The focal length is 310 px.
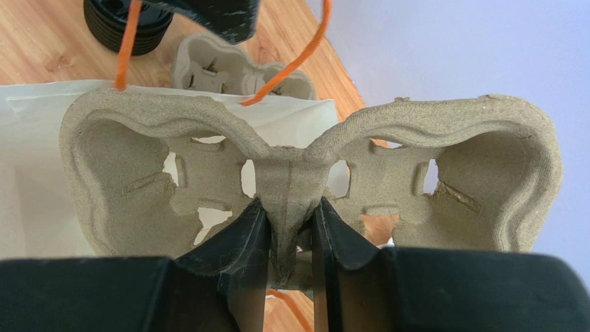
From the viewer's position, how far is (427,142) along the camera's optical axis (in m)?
0.113

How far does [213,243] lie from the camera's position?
0.085m

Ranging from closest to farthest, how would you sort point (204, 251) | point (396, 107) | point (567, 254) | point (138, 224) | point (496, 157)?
point (204, 251) → point (396, 107) → point (496, 157) → point (138, 224) → point (567, 254)

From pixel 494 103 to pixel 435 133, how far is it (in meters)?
0.022

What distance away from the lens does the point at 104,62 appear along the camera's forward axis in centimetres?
37.9

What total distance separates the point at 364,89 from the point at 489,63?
0.222 meters

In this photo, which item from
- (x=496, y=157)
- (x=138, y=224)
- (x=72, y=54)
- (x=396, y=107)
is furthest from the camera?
(x=72, y=54)

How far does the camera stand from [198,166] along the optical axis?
0.153 m

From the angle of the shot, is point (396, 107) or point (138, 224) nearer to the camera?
point (396, 107)

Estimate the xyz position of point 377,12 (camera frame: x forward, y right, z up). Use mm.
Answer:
(512, 136, 256)

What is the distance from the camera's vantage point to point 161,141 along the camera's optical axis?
15.7 centimetres

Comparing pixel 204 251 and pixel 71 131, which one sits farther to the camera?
pixel 71 131

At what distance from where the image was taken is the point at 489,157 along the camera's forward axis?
134 mm

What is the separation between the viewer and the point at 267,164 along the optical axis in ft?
0.372

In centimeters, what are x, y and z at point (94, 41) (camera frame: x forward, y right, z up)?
(37.6, -25.1, 15.5)

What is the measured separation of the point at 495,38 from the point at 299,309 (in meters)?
0.498

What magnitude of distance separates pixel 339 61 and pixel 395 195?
505 mm

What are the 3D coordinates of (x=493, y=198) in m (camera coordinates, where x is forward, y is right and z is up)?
(0.135, 0.086, -0.014)

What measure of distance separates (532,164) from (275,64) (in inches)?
15.01

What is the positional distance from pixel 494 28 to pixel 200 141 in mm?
458

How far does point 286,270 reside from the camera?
12.6 centimetres

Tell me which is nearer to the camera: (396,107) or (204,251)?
(204,251)

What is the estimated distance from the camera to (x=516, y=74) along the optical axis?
1.452 feet
